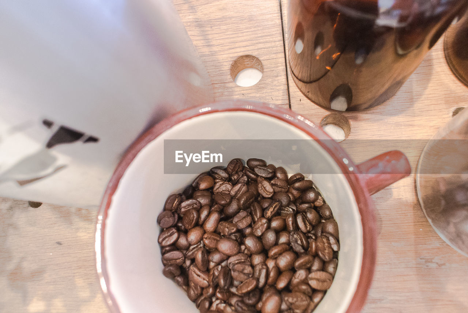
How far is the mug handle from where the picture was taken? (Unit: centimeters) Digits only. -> 13.4
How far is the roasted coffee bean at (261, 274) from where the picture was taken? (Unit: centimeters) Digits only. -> 15.2
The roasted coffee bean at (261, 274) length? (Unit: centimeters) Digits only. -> 1.2
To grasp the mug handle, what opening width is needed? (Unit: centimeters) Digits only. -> 1.3
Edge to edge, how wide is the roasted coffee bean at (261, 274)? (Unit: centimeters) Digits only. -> 0.7
